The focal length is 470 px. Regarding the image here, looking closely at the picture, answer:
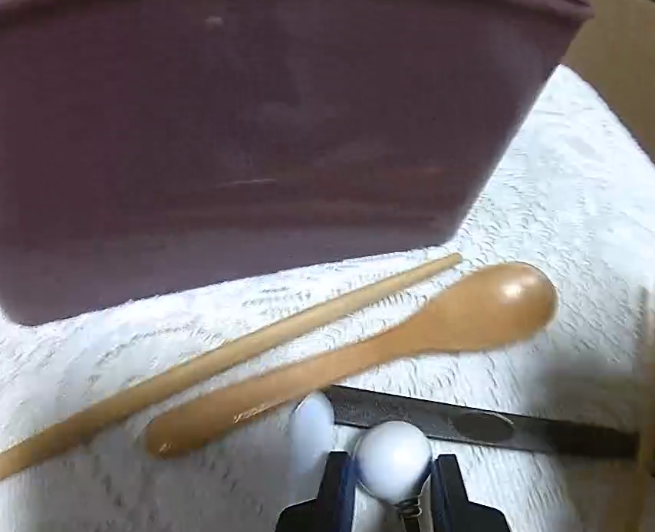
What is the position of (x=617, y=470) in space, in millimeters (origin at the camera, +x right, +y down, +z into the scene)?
(103, 70, 133)

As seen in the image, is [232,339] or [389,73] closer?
[389,73]

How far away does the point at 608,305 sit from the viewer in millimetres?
179

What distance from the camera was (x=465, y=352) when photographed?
0.153 metres

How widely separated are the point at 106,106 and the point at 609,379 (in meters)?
0.186

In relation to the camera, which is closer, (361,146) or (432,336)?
(361,146)

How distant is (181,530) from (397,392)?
7.7 cm

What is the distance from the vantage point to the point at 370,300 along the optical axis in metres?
0.160

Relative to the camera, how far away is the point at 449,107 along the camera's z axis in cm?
12.1

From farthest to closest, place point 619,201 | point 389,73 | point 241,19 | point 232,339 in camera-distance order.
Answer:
point 619,201 > point 232,339 > point 389,73 > point 241,19

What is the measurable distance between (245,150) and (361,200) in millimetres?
43

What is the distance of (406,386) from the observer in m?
0.143

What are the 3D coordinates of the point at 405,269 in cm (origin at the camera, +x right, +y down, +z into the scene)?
(2.8, 0.1, 17.1)

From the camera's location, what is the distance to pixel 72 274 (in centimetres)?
12.7

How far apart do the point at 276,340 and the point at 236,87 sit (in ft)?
0.258

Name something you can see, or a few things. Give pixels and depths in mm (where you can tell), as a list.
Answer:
- long chopstick (157, 391): 129 mm
- black-handled utensil (462, 425): 135 mm
- wooden spoon (387, 345): 145 mm
- purple divided caddy (203, 130): 104 mm
- metal spoon (395, 458): 115 mm
- white lace cloth (577, 192)

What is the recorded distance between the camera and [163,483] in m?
0.115

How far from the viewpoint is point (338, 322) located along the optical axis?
0.505 feet
